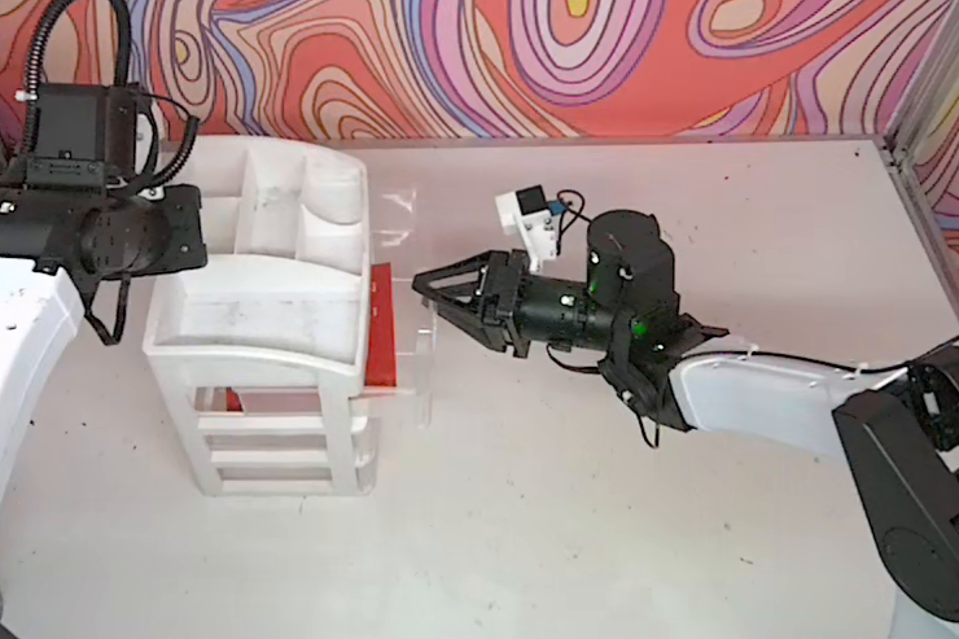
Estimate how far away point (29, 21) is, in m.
1.122
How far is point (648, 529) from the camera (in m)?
0.905
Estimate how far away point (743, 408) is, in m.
0.650
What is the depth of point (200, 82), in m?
1.195
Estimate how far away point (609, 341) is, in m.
0.755
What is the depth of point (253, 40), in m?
1.149
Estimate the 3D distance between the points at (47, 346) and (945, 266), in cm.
107.1
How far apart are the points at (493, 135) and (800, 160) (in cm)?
39.8
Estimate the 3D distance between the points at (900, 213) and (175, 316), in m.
0.884
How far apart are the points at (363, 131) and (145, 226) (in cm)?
60.6
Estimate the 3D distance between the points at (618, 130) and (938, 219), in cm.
41.5
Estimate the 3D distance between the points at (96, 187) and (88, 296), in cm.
7.6
